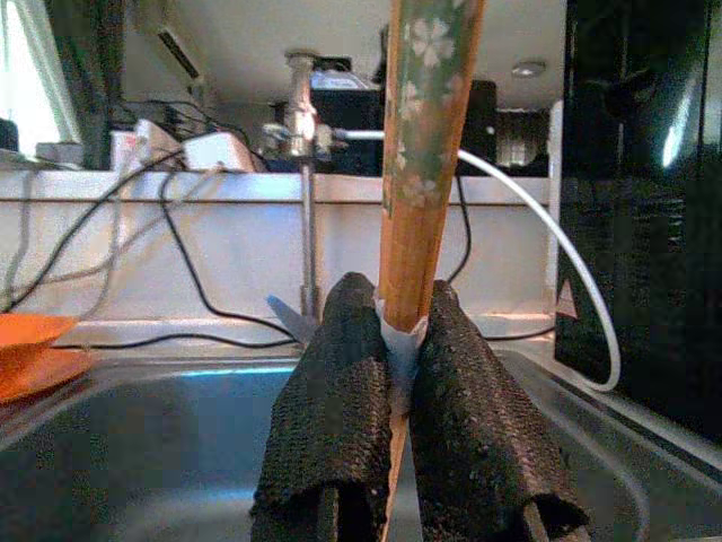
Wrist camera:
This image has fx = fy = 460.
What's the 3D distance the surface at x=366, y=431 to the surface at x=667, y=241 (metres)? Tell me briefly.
Just about 0.39 m.
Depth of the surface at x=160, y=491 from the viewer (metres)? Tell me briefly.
0.50 m from the camera.
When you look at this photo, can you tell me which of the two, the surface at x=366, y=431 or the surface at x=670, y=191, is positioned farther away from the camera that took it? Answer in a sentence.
The surface at x=670, y=191 sits farther back.
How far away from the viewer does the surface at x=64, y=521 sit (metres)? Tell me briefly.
Depth: 0.40 m.
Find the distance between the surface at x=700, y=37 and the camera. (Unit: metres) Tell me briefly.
Depth: 0.34 m.
